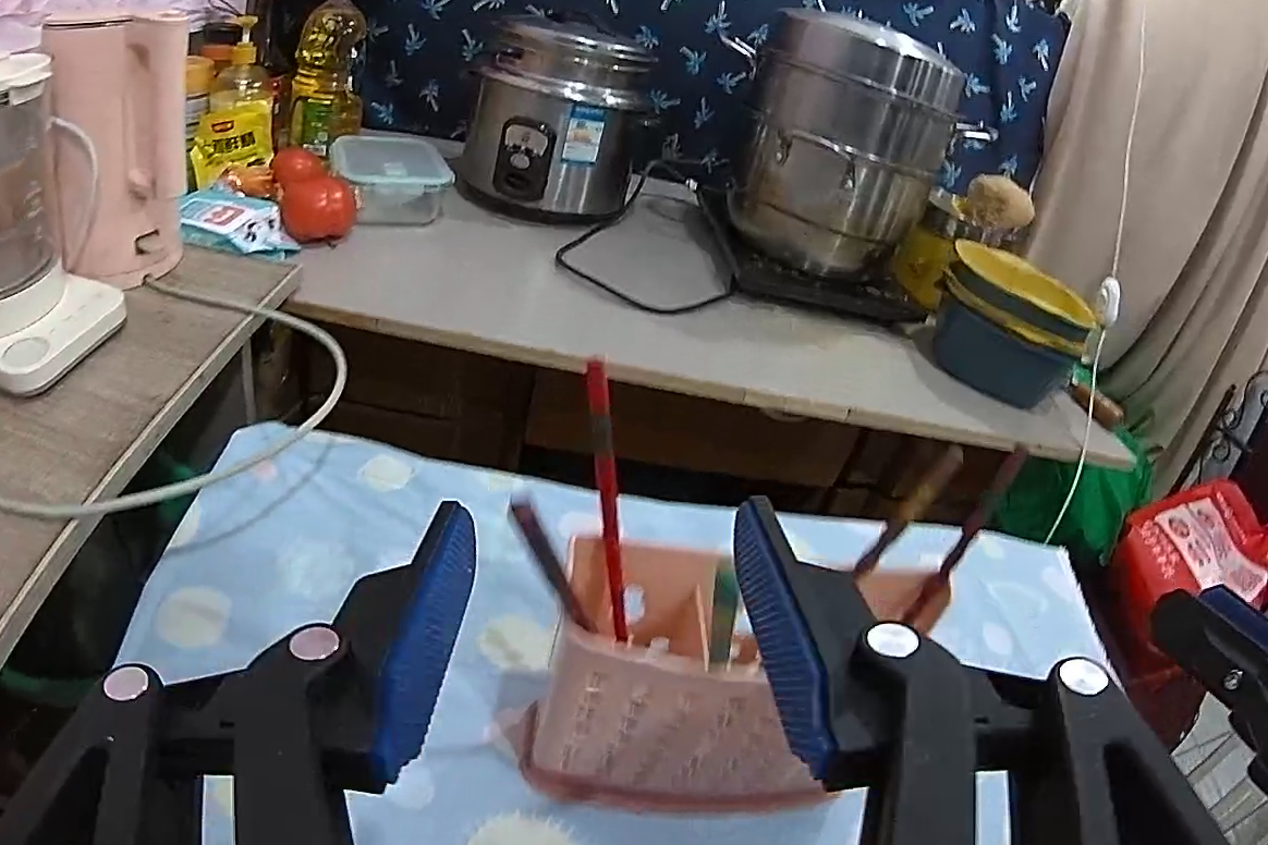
Q1. Verify: width of the rice cooker > 36 centimetres?
A1. No

Q2. What's the as-the-crow-flies distance from the rice cooker at (557, 122) to the steel steamer pot at (850, 152) (cm)? No need to be exact. Say it as you would aloud.
A2. Thirty-six centimetres

Q3. Which one is farther, camera-wise: the counter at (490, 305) or the rice cooker?
A3. The rice cooker

